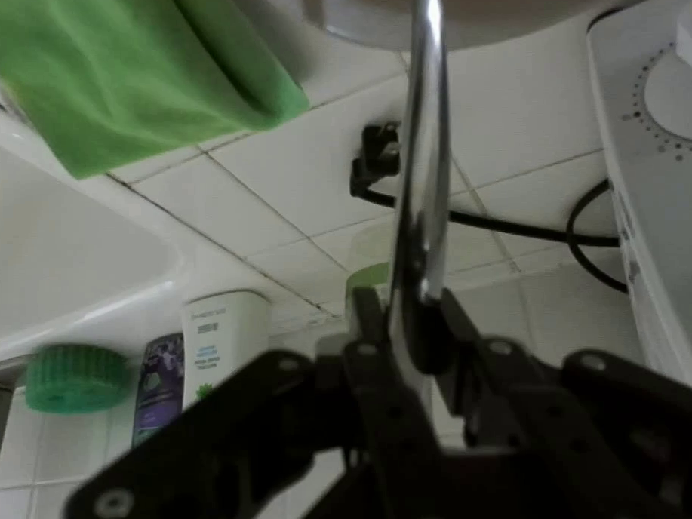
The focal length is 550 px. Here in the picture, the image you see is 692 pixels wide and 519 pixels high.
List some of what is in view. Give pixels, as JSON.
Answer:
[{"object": "metal utensil", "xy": [424, 157]}]

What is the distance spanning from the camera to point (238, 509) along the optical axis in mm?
97

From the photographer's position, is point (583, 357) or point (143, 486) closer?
point (143, 486)

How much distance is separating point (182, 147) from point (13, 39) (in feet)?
0.27

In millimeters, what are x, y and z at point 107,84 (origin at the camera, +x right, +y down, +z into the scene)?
(-95, -70, 214)

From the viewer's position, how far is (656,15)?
0.19m

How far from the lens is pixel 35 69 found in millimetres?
216

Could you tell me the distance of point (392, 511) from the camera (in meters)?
0.07

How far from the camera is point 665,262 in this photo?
0.17m

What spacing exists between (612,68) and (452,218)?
0.17 metres

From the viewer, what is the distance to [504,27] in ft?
0.62

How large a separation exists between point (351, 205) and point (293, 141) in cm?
7.4

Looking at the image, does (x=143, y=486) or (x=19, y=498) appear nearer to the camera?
(x=143, y=486)

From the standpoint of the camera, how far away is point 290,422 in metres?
0.12

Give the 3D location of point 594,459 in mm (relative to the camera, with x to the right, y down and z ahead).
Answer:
(38, 31, 88)

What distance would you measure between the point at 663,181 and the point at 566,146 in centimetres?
14.0

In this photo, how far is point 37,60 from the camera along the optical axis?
21.3cm

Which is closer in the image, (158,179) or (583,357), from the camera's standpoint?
(583,357)
